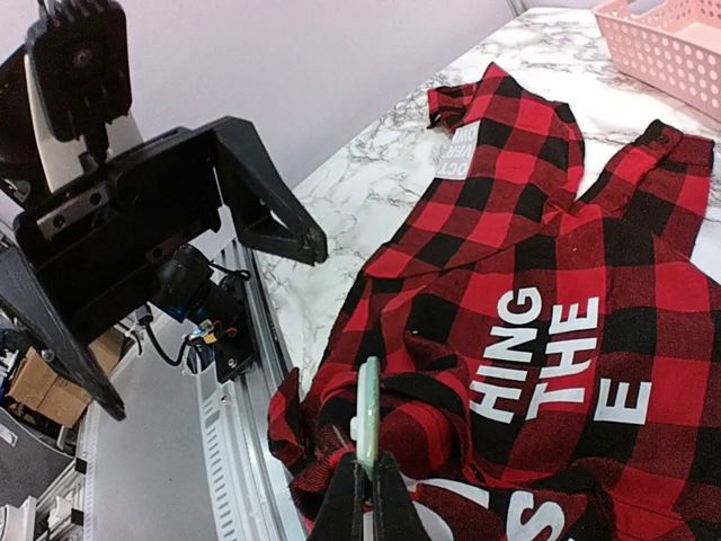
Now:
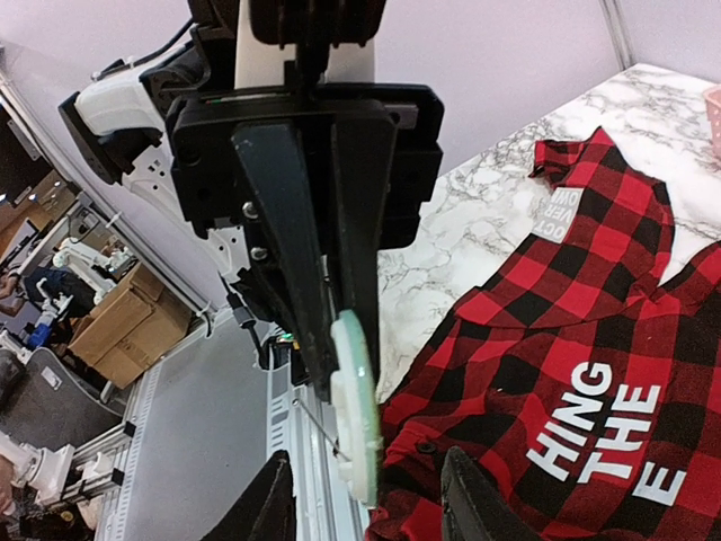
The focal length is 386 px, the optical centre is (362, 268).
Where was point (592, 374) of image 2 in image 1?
[519, 302]
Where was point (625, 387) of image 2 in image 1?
[559, 307]
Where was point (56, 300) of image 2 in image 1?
[3, 358]
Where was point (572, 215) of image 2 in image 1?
[473, 149]
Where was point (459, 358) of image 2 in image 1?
[375, 317]
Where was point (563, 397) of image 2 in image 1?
[492, 332]
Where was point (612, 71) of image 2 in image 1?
[505, 20]
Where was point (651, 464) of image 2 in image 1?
[607, 381]
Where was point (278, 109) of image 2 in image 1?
moved
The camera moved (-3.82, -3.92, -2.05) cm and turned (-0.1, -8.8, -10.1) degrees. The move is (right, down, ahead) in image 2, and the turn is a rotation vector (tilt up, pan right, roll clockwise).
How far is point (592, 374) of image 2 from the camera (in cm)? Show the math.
Same point in image 1: (519, 302)
Lens distortion: too large to triangulate
Depth by eye ~ 27.0 cm
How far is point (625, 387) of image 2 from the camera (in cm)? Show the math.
Same point in image 1: (559, 307)
Lens distortion: too large to triangulate
Depth by eye ~ 24.5 cm
